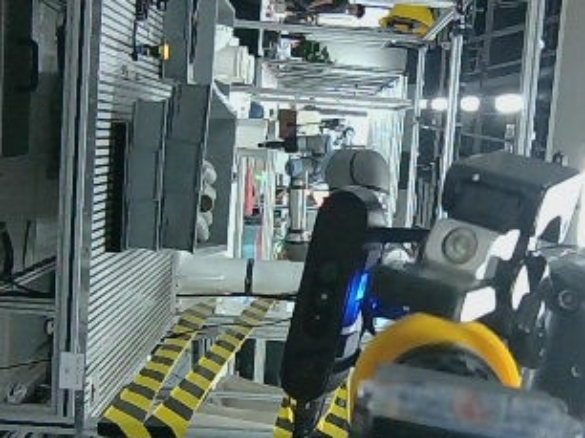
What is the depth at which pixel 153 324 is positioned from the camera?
9.028ft

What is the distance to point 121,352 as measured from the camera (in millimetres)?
2287

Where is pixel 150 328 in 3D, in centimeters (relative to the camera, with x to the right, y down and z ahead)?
(-42.0, 32.4, 267.8)

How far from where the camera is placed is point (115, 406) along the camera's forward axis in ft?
6.81

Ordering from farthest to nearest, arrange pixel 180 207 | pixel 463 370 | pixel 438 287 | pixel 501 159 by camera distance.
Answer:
pixel 180 207 > pixel 501 159 > pixel 438 287 > pixel 463 370

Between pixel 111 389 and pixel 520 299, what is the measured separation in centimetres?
202.8

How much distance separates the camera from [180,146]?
2180 millimetres

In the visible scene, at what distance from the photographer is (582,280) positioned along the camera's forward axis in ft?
1.03

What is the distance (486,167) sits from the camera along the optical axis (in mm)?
246

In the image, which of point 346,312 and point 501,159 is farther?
point 346,312

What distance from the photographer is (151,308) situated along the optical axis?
2691 mm

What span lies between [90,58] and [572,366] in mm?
1689

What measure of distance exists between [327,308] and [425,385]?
0.701 ft

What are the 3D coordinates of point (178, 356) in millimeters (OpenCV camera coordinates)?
(-316, 385, 2510)

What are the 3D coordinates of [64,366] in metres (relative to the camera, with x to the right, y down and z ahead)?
(-0.477, 0.310, 1.907)

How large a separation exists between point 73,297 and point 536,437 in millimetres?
1832

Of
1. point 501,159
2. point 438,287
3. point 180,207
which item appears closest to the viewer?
point 438,287

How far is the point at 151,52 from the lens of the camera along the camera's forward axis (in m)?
2.35

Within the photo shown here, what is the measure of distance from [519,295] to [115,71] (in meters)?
1.88

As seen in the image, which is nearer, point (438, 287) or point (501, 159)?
point (438, 287)

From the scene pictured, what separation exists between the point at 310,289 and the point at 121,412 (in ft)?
5.84

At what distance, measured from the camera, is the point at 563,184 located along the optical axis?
0.25 metres
